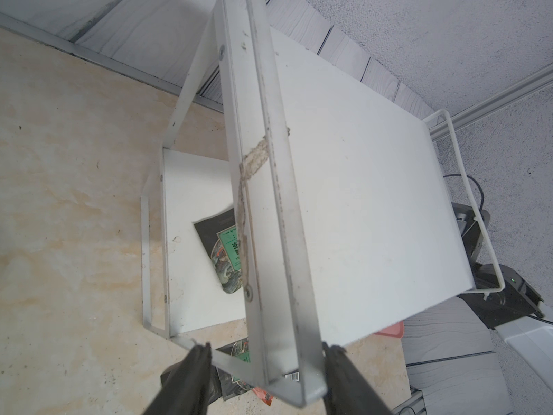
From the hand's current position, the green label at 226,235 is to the left.
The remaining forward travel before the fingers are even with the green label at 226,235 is 0.181 meters.
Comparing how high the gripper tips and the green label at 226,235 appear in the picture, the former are lower.
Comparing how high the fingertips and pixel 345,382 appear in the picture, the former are higher.
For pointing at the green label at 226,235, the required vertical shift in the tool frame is down.
